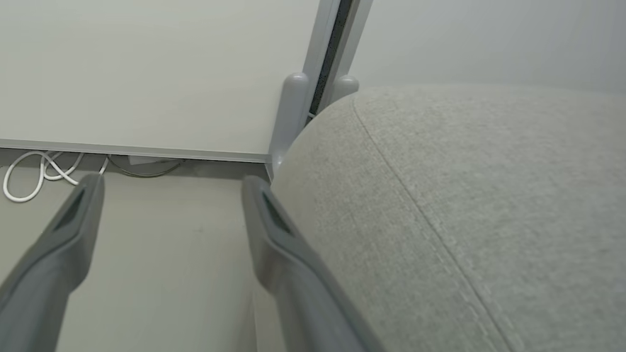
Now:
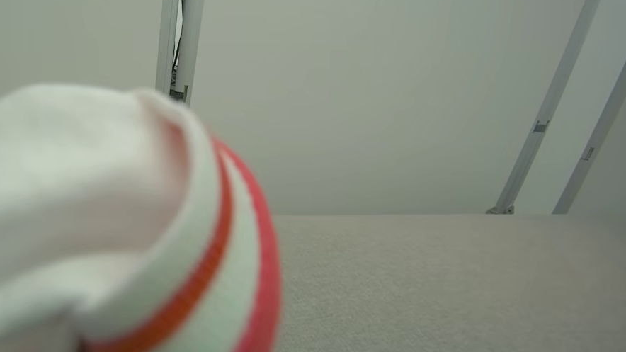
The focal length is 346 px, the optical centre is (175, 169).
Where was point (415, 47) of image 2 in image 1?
out of view
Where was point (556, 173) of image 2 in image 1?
out of view
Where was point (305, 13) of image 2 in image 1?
out of view
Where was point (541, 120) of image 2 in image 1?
out of view
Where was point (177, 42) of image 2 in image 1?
out of view
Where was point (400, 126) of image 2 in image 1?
out of view
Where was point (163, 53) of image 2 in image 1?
out of view
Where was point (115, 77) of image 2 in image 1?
out of view
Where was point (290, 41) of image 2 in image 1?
out of view
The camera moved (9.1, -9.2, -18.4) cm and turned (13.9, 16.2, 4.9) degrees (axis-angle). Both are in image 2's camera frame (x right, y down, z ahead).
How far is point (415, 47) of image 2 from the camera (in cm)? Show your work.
In image 1: out of view, so can't triangulate
Estimated depth ≈ 77.9 cm
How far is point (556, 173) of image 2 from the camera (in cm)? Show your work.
In image 1: out of view, so can't triangulate
Estimated depth ≈ 94.2 cm
